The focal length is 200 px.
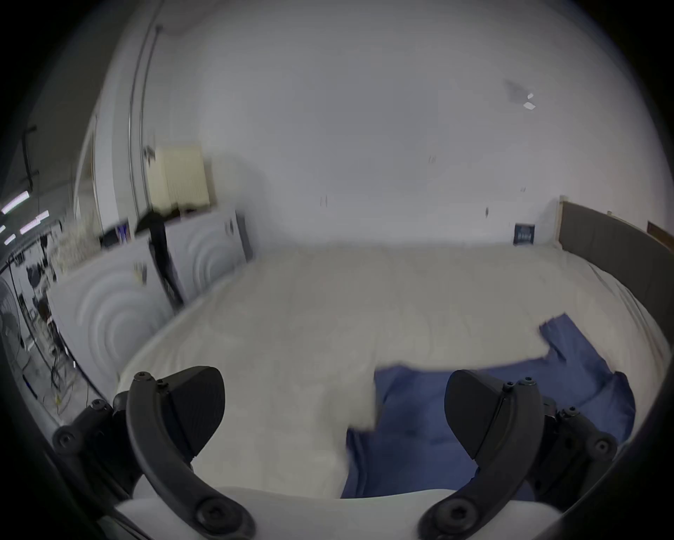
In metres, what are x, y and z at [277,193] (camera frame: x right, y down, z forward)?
(-0.393, -0.503, 1.206)

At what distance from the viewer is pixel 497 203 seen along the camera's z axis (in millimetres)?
881

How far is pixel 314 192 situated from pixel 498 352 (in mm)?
1163

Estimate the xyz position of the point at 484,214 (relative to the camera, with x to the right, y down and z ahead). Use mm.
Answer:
(858, -331, 931)

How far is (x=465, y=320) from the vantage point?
17.91 inches

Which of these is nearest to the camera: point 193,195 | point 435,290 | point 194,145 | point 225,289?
point 435,290

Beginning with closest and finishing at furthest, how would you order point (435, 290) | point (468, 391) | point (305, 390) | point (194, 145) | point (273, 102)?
point (468, 391) < point (305, 390) < point (435, 290) < point (273, 102) < point (194, 145)

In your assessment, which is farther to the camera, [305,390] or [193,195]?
[193,195]

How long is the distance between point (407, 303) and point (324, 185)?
0.862m

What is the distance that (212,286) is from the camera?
998 mm

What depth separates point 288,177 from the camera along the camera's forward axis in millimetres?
1143

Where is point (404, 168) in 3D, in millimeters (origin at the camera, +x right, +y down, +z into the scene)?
(366, -559, 966)

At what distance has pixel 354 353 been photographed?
427 mm

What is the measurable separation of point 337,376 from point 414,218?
963 mm

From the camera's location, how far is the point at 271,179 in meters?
1.173

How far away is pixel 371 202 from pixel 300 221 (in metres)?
0.465

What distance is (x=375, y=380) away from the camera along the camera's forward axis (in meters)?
0.349

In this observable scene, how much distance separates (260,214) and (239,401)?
122.5 cm

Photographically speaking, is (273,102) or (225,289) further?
(273,102)

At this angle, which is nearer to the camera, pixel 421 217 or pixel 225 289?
pixel 225 289

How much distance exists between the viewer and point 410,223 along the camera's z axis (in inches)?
42.42

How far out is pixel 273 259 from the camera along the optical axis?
112.3 centimetres

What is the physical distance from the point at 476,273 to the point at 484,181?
0.617 meters
